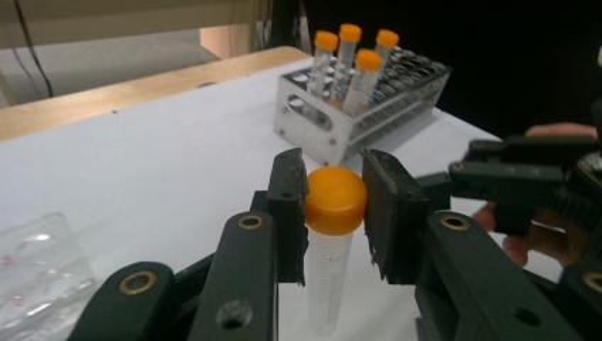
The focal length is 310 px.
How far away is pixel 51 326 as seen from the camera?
0.425 feet

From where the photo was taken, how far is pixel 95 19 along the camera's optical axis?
124.2cm

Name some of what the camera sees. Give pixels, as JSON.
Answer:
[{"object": "clear plastic tube", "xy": [330, 235]}]

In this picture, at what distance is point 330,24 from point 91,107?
1172mm

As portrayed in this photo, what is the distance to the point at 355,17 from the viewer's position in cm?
121.8

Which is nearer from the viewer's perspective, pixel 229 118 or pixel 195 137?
pixel 195 137

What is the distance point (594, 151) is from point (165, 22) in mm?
1639

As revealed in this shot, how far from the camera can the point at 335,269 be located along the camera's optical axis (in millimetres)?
121

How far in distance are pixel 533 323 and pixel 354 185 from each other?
6.5 centimetres

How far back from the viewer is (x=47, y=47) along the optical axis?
1.862 metres

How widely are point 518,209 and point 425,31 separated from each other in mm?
1011

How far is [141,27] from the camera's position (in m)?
1.376

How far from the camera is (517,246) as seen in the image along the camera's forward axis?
17.0 cm

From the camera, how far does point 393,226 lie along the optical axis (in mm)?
80

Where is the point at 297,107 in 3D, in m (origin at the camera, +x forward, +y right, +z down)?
(0.350, -0.004, -0.072)

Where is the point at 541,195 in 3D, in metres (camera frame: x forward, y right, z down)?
(0.146, 0.115, 0.012)

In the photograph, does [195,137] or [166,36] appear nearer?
[195,137]

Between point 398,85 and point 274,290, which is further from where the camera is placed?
point 398,85
